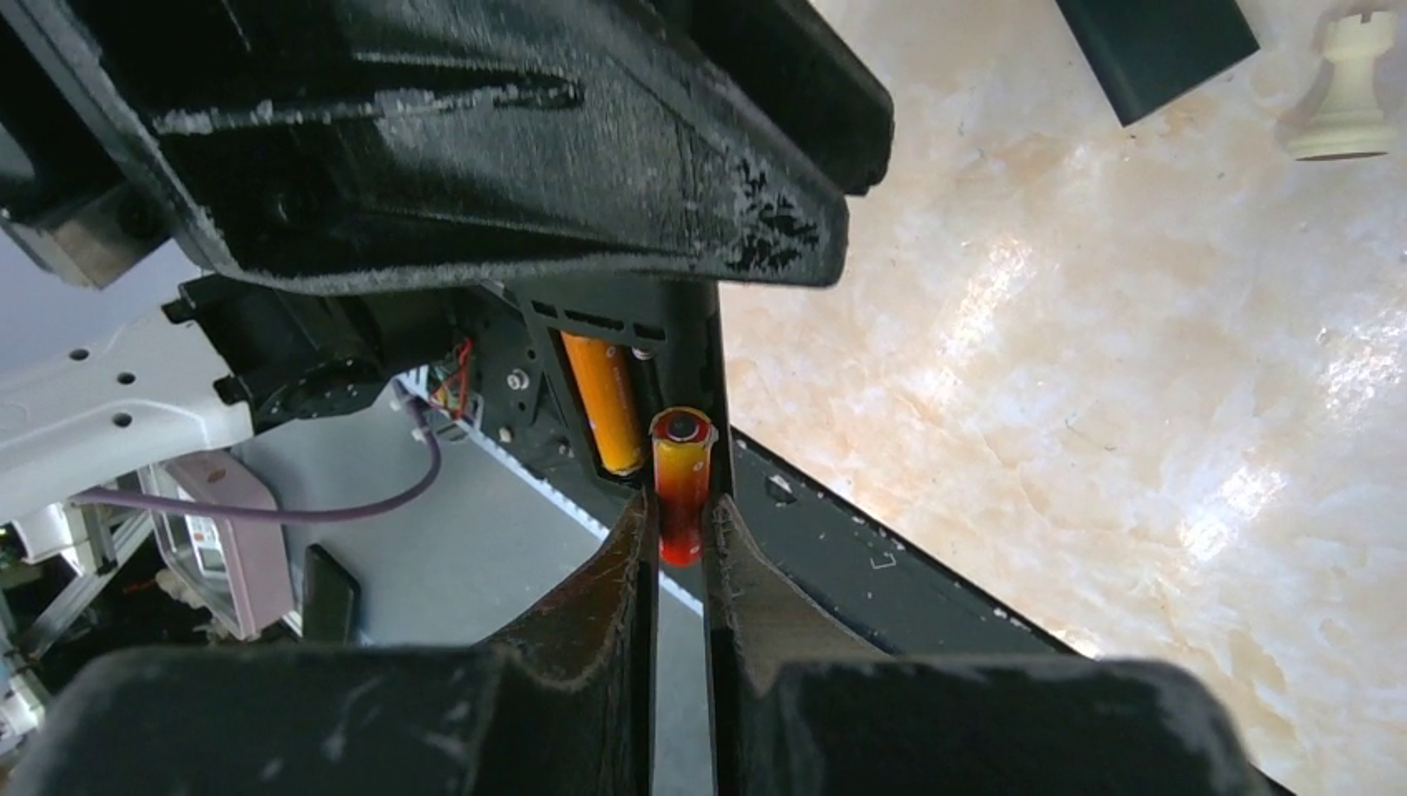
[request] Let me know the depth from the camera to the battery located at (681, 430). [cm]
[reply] 12.5 cm
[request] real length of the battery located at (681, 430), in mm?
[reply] 28 mm
